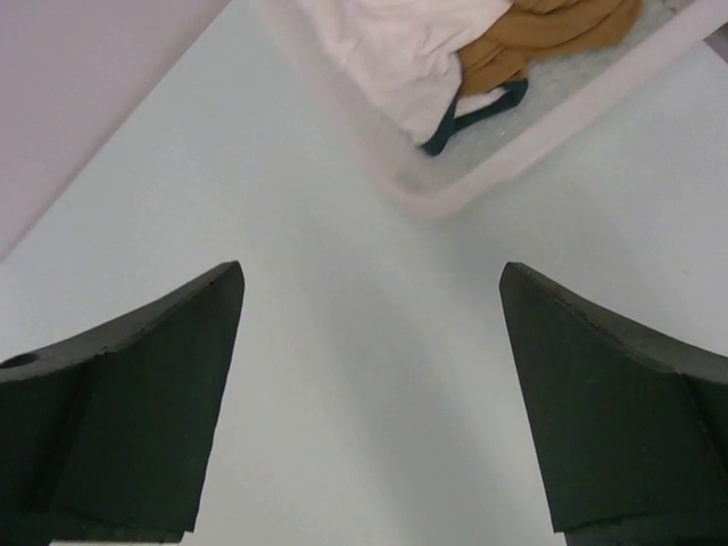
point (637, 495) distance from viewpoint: 8cm.
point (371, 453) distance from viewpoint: 37cm.
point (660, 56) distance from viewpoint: 29cm.
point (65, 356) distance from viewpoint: 7cm.
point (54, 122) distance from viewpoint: 44cm.
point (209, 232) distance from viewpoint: 49cm.
